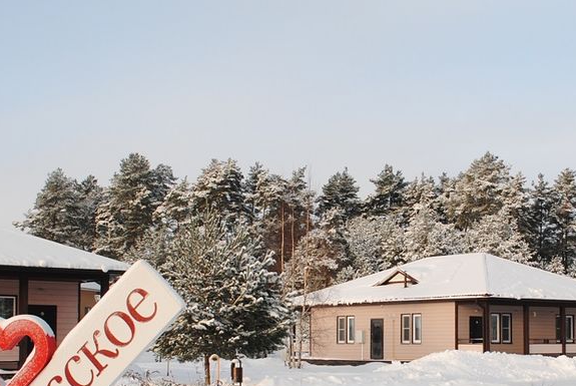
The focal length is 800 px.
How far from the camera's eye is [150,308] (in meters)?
7.49

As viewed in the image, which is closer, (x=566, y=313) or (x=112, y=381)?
(x=112, y=381)

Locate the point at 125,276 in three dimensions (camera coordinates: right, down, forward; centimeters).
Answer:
(-149, 78, 754)

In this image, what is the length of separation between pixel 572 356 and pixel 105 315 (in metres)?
33.3

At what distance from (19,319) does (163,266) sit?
68.7 ft

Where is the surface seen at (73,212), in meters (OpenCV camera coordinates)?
(-16.90, 1.69, 66.06)

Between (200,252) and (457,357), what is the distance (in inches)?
413

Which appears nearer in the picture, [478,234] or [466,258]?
[466,258]

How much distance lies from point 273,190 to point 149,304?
184 ft

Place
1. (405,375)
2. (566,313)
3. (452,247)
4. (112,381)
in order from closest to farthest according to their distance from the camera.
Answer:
(112,381) → (405,375) → (566,313) → (452,247)

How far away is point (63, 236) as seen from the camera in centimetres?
6454

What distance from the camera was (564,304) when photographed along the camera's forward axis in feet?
119

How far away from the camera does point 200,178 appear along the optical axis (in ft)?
208

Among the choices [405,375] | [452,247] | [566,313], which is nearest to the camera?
[405,375]

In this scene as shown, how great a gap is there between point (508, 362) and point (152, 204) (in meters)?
39.5

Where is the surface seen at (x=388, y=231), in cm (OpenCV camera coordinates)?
(764, 290, 6024)

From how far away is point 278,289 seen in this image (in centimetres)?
2837

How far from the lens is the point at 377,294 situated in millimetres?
37704

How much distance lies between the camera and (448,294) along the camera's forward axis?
34.3 metres

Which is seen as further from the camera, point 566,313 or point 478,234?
point 478,234

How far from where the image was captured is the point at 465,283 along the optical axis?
35354 millimetres

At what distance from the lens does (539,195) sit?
64927 mm

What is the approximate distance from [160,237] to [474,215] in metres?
29.5
